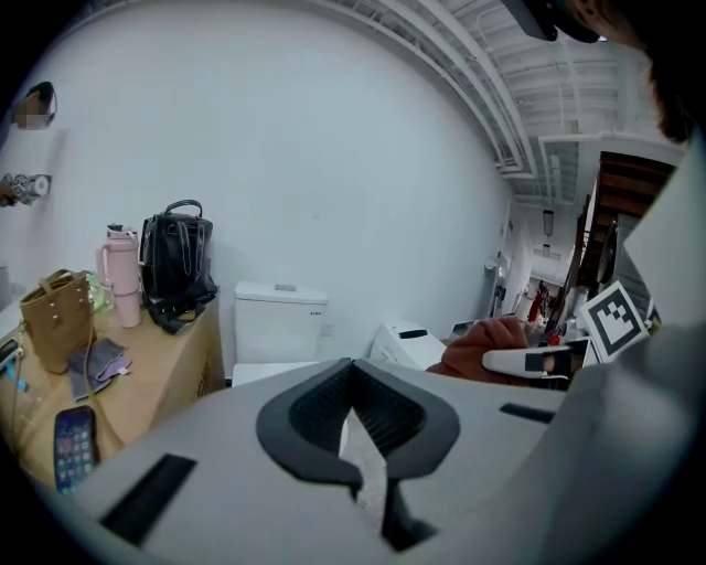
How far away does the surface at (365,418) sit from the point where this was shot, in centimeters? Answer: about 8.8 centimeters
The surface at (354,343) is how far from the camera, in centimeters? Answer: about 108.9 centimeters
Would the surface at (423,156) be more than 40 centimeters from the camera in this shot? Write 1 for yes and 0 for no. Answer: 1
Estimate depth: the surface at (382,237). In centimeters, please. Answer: about 96.9 centimeters
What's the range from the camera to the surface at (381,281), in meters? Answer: about 1.052 meters
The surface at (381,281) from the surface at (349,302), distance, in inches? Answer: about 9.8 inches
